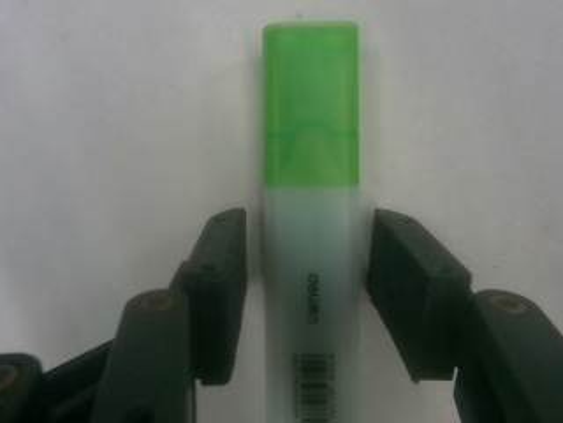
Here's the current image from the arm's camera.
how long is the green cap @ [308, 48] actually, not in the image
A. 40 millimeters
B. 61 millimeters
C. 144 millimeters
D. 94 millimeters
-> A
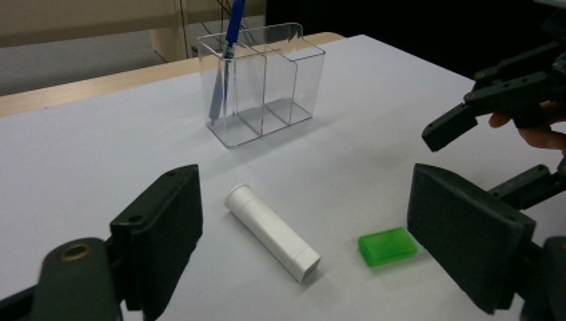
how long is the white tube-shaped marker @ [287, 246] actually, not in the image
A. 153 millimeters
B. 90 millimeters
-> B
